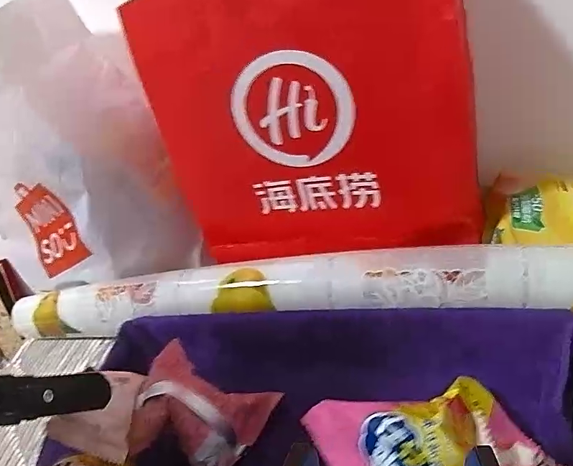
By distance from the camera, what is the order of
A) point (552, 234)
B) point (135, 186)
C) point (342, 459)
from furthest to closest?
point (135, 186)
point (552, 234)
point (342, 459)

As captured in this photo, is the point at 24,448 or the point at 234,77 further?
the point at 24,448

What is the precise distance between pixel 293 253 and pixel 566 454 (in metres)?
0.245

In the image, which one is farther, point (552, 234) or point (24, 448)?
point (24, 448)

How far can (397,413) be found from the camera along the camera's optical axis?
16.7 cm

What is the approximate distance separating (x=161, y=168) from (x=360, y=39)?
216mm

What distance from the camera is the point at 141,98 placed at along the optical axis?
38.6cm

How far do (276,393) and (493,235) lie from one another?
0.622 feet

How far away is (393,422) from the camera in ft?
0.532

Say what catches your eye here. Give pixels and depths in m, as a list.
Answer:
- red paper bag [311, 120]: 0.284 m
- fruit-print roll [455, 286]: 0.248 m

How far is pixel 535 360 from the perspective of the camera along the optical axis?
0.675ft

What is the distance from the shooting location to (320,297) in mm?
283

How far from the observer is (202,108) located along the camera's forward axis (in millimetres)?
307

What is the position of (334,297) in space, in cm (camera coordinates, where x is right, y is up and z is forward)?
(3.0, -4.1, 27.9)

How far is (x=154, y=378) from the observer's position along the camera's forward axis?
236 mm

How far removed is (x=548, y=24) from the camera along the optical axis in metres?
0.289

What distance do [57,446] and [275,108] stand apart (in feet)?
0.870

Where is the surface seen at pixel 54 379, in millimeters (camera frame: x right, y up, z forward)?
(-110, -57, 176)
